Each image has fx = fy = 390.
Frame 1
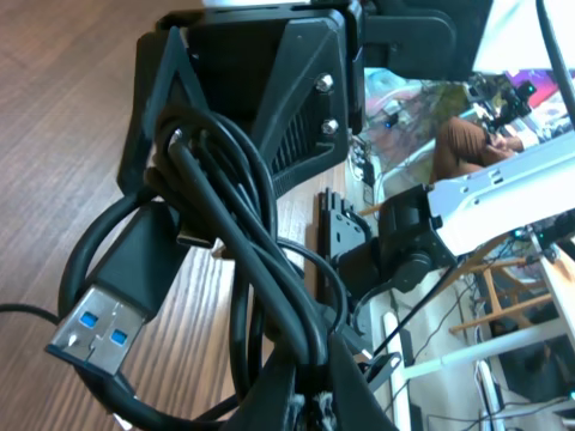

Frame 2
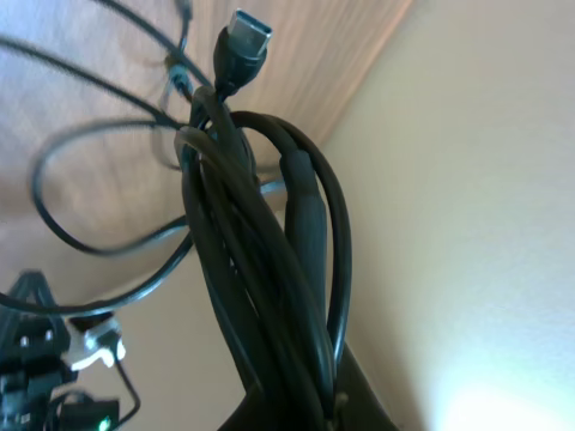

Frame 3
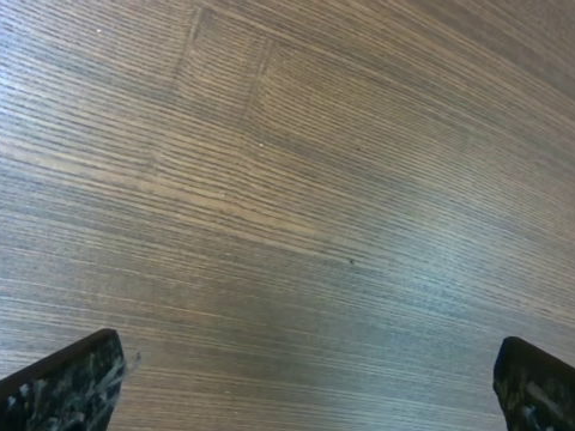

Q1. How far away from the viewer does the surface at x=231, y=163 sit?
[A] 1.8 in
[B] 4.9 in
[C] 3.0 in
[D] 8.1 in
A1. D

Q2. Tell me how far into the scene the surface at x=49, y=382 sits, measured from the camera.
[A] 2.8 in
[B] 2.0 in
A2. A

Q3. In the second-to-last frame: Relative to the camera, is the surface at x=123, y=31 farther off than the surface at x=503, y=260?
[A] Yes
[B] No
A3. B

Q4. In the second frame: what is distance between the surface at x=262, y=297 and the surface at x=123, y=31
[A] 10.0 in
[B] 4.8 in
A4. A

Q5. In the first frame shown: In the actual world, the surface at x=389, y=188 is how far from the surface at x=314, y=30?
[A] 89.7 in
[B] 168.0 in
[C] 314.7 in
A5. A

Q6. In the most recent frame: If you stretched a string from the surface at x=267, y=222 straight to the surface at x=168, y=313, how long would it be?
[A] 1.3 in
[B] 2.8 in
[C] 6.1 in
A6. B

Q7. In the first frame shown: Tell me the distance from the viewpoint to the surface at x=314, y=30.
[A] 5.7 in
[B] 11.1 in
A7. A

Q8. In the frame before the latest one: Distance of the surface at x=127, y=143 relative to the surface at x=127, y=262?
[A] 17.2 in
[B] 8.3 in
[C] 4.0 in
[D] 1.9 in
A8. A

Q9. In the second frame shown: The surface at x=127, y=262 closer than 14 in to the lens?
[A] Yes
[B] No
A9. B

